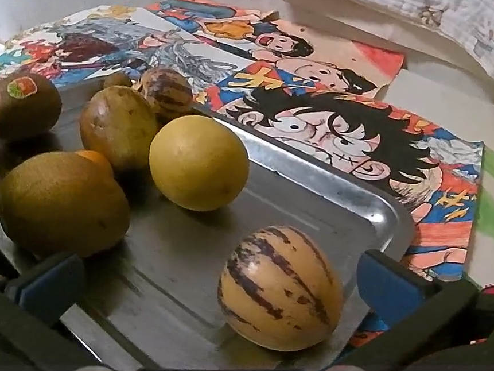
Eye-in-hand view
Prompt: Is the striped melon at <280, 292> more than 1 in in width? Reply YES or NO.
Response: YES

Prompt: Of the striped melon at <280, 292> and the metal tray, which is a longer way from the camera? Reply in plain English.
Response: I'd go with the metal tray.

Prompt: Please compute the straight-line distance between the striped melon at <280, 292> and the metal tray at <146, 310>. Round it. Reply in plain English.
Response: About 3 in apart.

